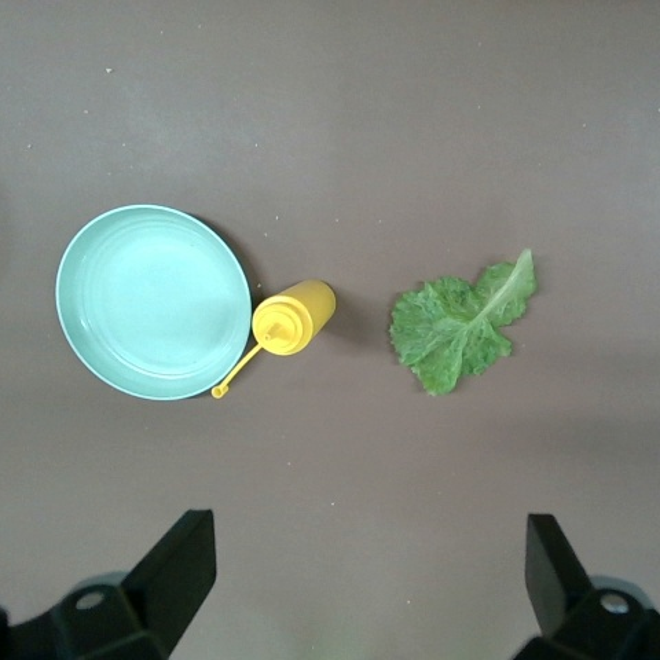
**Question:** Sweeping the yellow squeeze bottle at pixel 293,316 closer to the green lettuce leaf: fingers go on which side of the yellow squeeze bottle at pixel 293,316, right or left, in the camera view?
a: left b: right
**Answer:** a

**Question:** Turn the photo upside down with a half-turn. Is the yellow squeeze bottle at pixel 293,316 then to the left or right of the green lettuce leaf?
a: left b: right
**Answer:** b

